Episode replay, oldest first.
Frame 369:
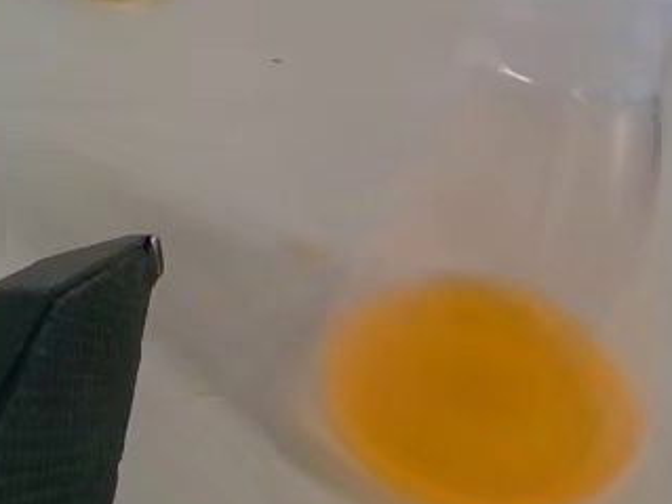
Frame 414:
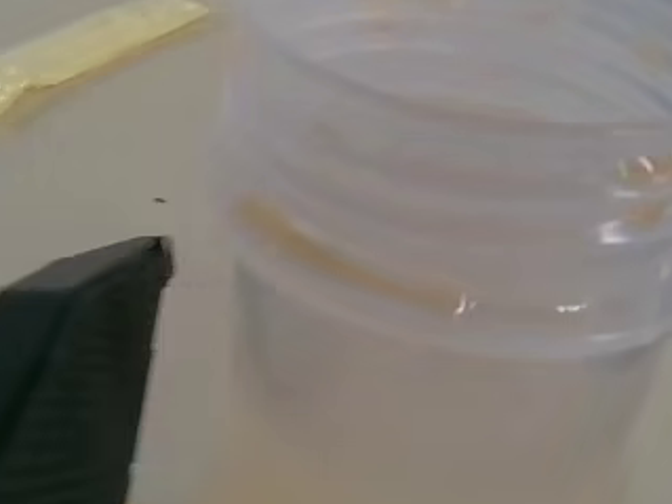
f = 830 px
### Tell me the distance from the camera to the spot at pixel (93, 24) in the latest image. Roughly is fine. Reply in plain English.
The range from the camera to the spot at pixel (93, 24) in the latest image is 0.52 m.

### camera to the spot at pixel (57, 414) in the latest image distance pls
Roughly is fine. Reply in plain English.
The spot at pixel (57, 414) in the latest image sits 0.07 m from the camera.

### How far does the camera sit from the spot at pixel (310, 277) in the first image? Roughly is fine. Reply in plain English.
From the lens, the spot at pixel (310, 277) in the first image is about 0.31 m away.

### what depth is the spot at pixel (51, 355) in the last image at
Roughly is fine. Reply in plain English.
The spot at pixel (51, 355) in the last image lies at roughly 0.07 m from the camera.

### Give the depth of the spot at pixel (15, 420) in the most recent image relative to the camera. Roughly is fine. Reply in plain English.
Measured from the camera, the spot at pixel (15, 420) in the most recent image is 0.06 m away.

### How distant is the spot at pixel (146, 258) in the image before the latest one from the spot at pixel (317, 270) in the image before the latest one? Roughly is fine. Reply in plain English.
Between the spot at pixel (317, 270) in the image before the latest one and the spot at pixel (146, 258) in the image before the latest one, the distance is 0.22 m.

